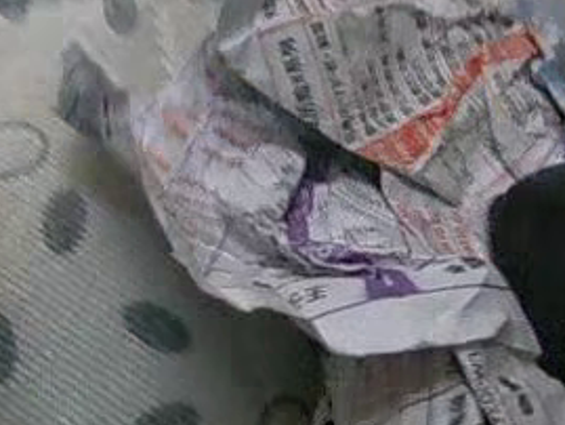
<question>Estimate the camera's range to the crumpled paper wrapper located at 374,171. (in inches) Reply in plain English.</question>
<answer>The range from the camera to the crumpled paper wrapper located at 374,171 is 4.2 inches.</answer>
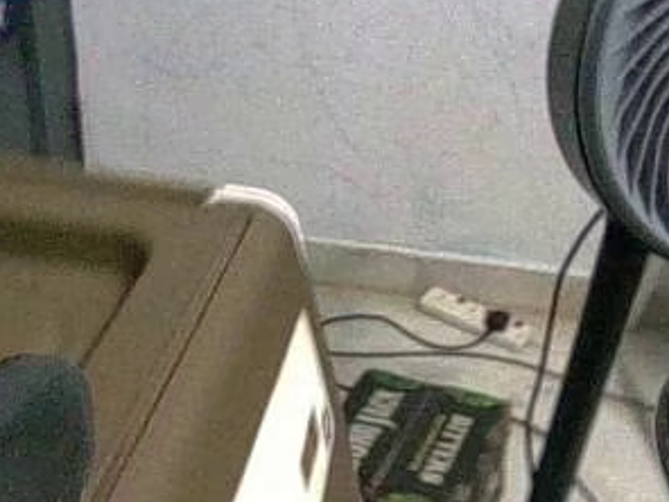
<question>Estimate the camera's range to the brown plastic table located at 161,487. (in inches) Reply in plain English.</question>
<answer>The range from the camera to the brown plastic table located at 161,487 is 7.8 inches.</answer>
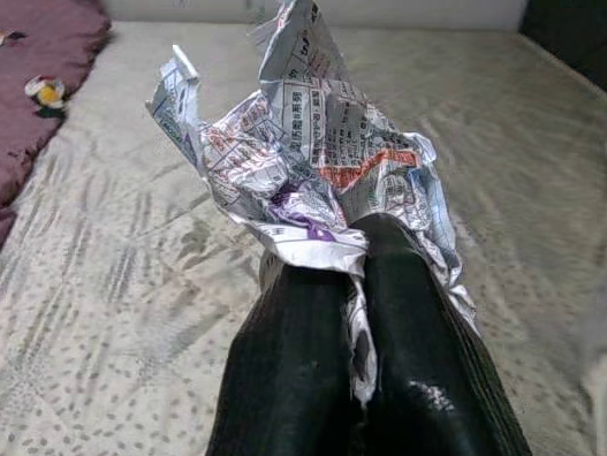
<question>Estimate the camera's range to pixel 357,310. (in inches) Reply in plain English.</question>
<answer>The range from the camera to pixel 357,310 is 2.6 inches.</answer>
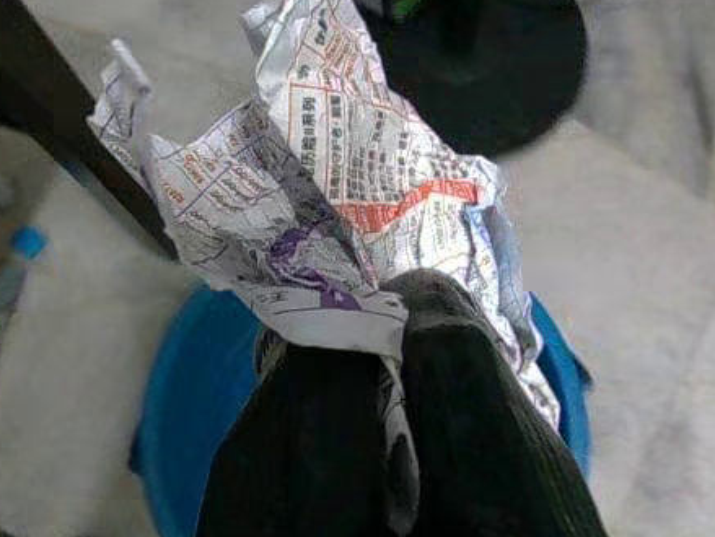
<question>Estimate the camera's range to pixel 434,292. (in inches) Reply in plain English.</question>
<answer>The range from the camera to pixel 434,292 is 3.4 inches.</answer>
